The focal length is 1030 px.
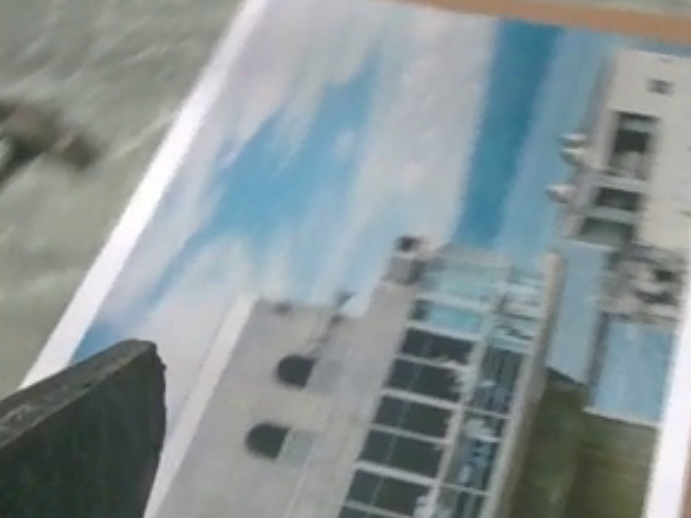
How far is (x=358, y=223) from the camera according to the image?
0.520 meters

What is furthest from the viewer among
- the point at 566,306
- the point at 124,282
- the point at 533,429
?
the point at 124,282

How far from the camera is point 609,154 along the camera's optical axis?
0.522 meters

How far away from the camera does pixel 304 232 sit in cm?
52.2

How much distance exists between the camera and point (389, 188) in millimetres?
531

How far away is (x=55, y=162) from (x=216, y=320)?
0.144 m

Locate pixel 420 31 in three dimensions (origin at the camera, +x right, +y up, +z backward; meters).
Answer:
(0.045, 0.131, -0.591)

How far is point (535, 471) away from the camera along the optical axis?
43.1 cm

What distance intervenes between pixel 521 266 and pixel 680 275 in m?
0.076

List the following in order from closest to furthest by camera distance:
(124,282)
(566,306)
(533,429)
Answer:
(533,429) < (566,306) < (124,282)

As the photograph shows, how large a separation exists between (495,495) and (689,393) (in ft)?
0.320

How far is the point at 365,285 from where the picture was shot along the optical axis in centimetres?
49.9

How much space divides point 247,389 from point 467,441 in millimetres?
104

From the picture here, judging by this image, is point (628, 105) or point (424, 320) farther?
point (628, 105)

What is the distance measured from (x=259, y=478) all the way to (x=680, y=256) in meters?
0.221

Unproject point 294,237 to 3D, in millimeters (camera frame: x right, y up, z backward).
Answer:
(-23, 11, -521)

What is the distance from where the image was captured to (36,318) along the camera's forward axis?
20.49 inches

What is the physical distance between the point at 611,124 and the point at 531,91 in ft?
0.162

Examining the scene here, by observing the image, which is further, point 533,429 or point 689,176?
point 689,176

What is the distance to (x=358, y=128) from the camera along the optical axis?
1.825 ft

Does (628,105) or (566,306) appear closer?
(566,306)

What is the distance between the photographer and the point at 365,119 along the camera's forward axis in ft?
1.832

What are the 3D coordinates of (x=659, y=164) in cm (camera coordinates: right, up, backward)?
(16.2, 4.9, -51.3)
